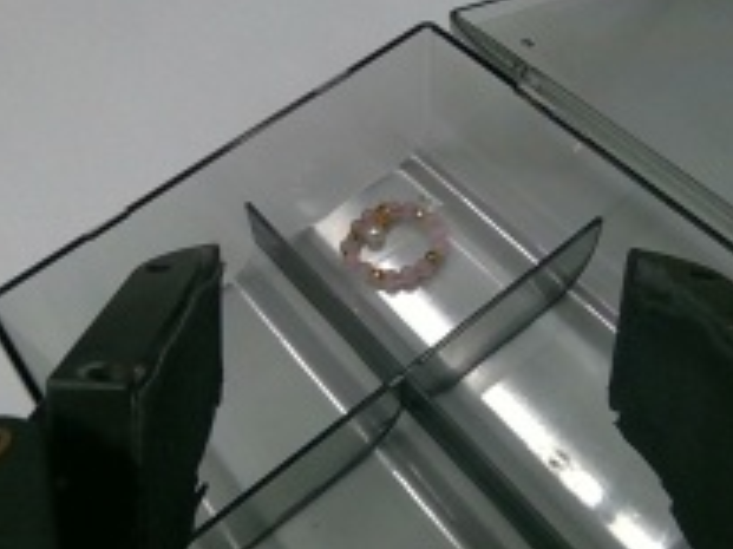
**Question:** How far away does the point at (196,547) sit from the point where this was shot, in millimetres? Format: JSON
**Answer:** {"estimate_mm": 150}

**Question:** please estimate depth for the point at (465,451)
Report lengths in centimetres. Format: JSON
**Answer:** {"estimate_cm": 17.0}

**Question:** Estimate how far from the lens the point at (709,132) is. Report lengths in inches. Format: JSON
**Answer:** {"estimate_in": 8.6}

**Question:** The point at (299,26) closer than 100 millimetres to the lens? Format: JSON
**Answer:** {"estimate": false}

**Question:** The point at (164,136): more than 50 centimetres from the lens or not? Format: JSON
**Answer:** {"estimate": false}

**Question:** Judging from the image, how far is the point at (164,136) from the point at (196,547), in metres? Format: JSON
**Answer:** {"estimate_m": 0.134}

